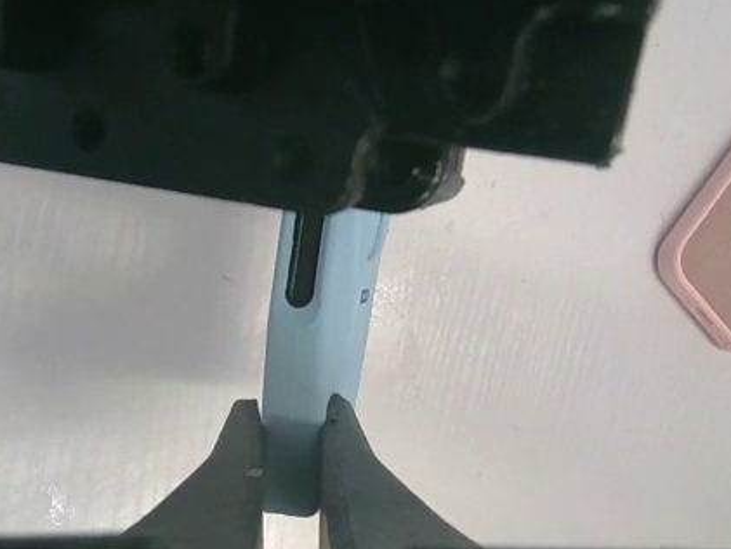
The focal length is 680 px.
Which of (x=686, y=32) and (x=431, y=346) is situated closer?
(x=431, y=346)

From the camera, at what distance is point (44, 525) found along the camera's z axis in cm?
22.3

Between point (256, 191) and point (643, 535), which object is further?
point (643, 535)

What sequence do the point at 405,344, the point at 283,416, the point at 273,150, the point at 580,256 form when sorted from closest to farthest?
1. the point at 273,150
2. the point at 283,416
3. the point at 405,344
4. the point at 580,256

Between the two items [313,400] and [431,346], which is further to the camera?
[431,346]

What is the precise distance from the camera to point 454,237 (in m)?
0.28

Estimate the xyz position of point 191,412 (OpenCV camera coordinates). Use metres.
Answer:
(-0.064, 0.051, 0.243)

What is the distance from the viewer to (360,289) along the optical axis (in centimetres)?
13.4

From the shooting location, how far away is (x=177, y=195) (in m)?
0.24

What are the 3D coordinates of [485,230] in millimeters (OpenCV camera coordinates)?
(49, -18, 288)

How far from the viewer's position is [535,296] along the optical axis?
0.30m

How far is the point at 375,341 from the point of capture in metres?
0.27

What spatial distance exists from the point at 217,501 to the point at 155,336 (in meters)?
0.16

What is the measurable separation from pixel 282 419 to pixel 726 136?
0.966ft

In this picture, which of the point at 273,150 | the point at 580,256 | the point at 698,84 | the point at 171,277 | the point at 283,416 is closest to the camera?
the point at 273,150

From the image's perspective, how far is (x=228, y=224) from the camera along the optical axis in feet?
0.81

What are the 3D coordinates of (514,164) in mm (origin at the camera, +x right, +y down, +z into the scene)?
(61, -45, 292)

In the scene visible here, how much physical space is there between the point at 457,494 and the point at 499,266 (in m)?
0.10

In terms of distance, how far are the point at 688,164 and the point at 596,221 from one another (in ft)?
0.19

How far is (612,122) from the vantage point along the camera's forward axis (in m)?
0.05

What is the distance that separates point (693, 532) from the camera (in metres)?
0.34

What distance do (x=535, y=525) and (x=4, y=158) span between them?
0.29m

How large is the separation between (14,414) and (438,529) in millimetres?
192
